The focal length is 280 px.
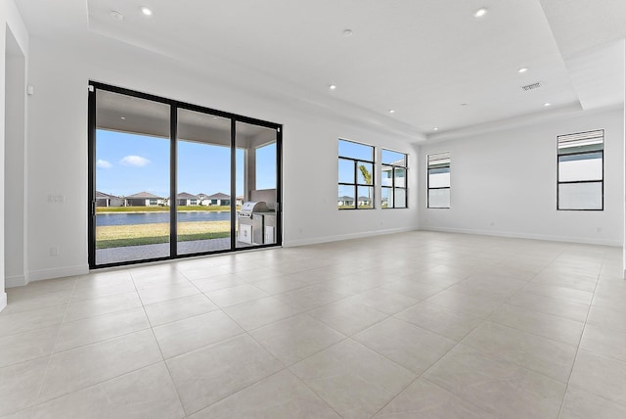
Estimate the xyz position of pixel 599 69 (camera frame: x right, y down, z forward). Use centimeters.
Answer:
(468, -230, 451)

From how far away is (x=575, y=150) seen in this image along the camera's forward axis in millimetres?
7266

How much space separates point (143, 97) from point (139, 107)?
1.10 meters

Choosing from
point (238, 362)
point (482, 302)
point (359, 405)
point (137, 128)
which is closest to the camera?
point (359, 405)

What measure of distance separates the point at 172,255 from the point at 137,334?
2953 mm

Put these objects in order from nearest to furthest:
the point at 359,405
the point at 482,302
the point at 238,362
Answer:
the point at 359,405 < the point at 238,362 < the point at 482,302

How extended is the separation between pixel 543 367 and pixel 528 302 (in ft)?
4.51

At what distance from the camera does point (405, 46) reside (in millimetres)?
4211

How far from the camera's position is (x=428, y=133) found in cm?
969

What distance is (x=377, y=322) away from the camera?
2395 millimetres

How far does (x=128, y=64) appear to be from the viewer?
4340 mm

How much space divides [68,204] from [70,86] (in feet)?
5.53

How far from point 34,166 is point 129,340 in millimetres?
3243

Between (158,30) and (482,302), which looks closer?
(482,302)

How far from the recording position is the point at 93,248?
164 inches

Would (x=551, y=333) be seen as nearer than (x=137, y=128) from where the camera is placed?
Yes

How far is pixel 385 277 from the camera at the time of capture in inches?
151

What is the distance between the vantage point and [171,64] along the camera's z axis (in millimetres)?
4480

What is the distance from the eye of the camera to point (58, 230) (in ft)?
12.6

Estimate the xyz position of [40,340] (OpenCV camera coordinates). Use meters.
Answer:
(-2.06, 0.99, 2.09)

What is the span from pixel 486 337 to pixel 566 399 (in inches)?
27.0

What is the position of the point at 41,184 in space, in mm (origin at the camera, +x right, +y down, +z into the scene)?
(-3688, -339, 3746)

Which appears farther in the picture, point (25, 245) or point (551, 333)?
point (25, 245)
